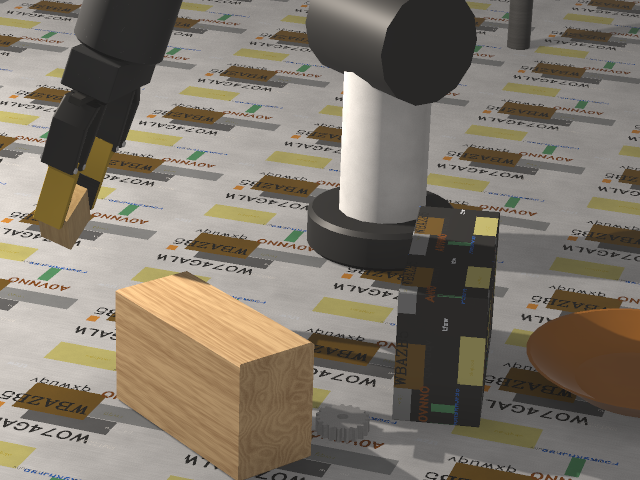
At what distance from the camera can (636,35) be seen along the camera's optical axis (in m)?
2.356

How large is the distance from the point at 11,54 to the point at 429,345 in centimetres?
99.7

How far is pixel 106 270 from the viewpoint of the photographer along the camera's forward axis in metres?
1.619

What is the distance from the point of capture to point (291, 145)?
1933 millimetres

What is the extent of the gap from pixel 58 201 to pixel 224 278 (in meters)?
0.212

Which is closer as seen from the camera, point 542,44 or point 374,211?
point 374,211

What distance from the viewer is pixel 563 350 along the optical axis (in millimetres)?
1472

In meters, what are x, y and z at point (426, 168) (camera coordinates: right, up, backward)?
(0.094, 0.063, -1.653)

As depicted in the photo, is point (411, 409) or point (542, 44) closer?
point (411, 409)

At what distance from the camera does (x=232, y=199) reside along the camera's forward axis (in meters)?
1.785

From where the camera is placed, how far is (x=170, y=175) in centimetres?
184.0

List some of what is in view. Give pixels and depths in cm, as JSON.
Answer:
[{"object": "gear", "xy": [342, 423], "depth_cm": 134.9}, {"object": "block", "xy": [214, 374], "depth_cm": 128.0}]

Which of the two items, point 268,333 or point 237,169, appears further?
point 237,169

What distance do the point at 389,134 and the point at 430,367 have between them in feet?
1.030

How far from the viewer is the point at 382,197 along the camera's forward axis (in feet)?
5.364

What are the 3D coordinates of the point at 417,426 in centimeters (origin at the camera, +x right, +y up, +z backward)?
(7.1, -13.6, -137.1)

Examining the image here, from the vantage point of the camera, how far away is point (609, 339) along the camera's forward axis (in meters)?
1.497

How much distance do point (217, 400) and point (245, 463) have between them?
0.155ft
